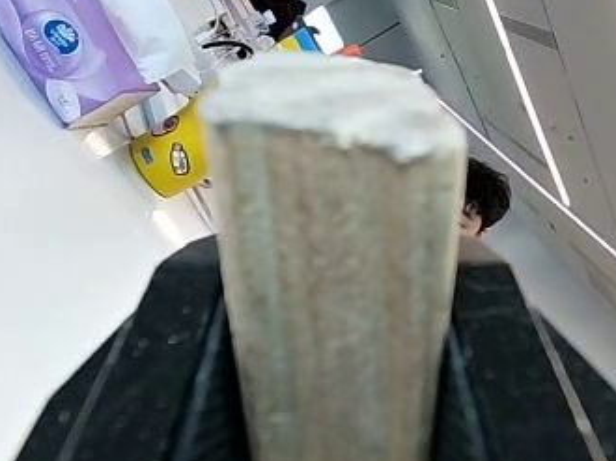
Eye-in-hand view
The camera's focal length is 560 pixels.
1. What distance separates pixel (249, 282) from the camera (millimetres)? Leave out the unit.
61
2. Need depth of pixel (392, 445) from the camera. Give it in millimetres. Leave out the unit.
68
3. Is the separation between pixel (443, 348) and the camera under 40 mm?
no
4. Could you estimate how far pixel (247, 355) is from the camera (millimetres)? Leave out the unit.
65
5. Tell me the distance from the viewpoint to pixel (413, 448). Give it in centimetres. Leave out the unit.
6.9
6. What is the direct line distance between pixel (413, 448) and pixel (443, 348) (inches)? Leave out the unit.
0.6
